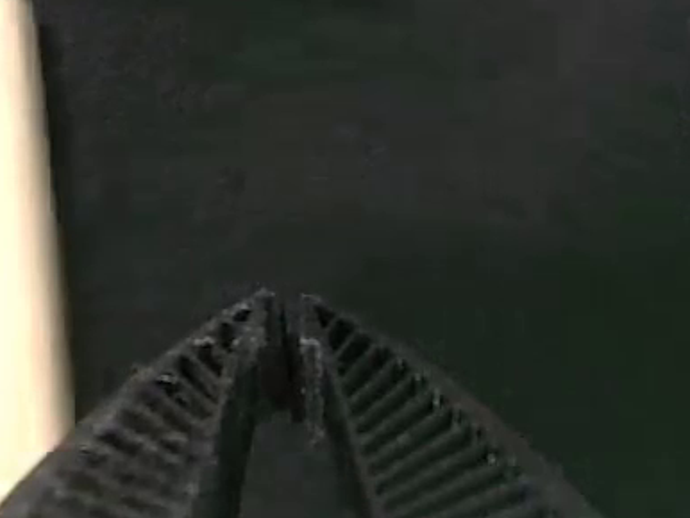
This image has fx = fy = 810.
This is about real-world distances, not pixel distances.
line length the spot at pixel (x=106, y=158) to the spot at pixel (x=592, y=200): 10 centimeters
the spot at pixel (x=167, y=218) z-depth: 16 centimeters
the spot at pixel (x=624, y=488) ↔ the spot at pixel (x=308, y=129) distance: 9 centimeters
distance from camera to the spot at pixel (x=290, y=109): 16 centimeters
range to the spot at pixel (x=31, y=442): 15 centimeters
